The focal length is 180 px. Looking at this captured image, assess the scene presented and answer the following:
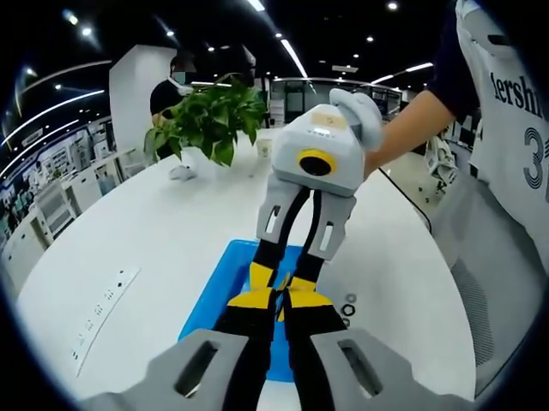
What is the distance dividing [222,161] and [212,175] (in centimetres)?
13.3

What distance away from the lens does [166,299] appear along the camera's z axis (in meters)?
0.208

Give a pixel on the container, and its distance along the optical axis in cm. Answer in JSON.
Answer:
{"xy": [221, 295], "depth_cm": 20.3}

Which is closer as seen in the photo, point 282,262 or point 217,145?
point 282,262

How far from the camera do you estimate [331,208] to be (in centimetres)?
15.5

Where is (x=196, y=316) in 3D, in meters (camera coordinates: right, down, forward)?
(-0.085, 0.116, 0.151)

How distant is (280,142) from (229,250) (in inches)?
6.58

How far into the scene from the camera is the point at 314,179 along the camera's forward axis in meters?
0.144

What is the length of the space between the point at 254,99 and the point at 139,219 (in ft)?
1.588

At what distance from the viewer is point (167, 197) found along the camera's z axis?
0.491 meters

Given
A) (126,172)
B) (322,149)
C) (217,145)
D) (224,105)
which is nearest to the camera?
(322,149)

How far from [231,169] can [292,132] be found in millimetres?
579

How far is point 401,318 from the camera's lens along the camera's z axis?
16.5cm

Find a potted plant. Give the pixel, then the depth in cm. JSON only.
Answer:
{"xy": [209, 119], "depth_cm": 41.1}

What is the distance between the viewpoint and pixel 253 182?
1.781 feet

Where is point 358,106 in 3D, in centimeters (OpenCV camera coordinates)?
(6.1, -7.5, 11.0)

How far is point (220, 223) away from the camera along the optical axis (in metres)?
0.370

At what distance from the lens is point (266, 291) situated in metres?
0.107
